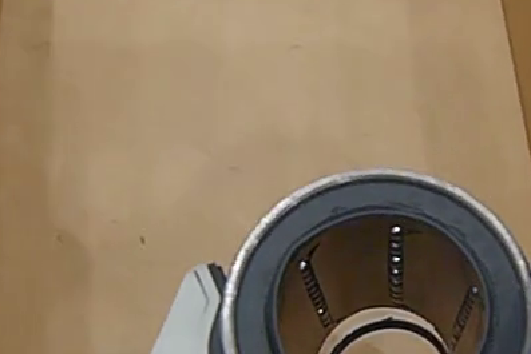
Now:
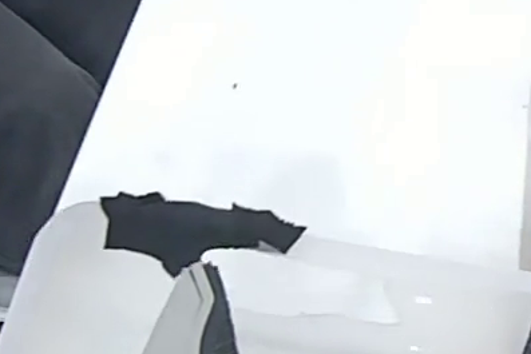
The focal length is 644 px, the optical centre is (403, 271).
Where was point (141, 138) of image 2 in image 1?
out of view
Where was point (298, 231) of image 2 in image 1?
out of view
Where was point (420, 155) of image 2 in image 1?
out of view
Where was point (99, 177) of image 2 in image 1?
out of view
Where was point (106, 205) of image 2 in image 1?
out of view
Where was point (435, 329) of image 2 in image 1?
out of view
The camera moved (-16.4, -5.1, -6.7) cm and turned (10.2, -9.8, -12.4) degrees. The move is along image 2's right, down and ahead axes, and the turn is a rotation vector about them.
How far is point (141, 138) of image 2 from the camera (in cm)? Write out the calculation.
Same point in image 1: out of view, so can't triangulate
Estimated depth ≈ 34.1 cm
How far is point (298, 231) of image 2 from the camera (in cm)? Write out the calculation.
Same point in image 1: out of view, so can't triangulate
Estimated depth ≈ 21.1 cm
